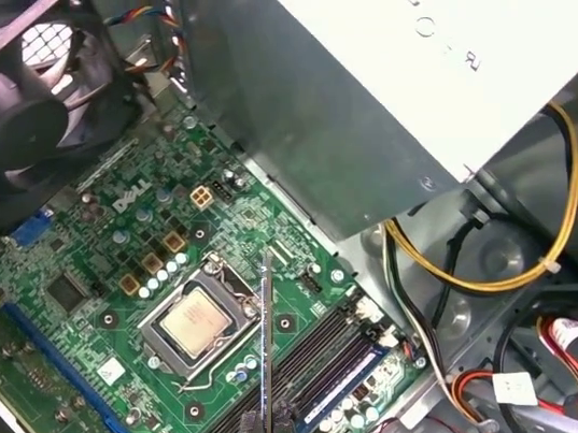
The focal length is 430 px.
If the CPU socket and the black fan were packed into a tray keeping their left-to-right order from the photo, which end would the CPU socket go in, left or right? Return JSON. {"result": "right"}
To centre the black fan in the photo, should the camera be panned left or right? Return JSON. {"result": "left"}
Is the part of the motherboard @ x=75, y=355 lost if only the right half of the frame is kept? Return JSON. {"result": "yes"}
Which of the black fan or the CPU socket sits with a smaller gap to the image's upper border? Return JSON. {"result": "the black fan"}
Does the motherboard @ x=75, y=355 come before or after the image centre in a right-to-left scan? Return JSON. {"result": "after"}
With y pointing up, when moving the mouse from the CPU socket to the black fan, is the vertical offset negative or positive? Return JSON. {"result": "positive"}
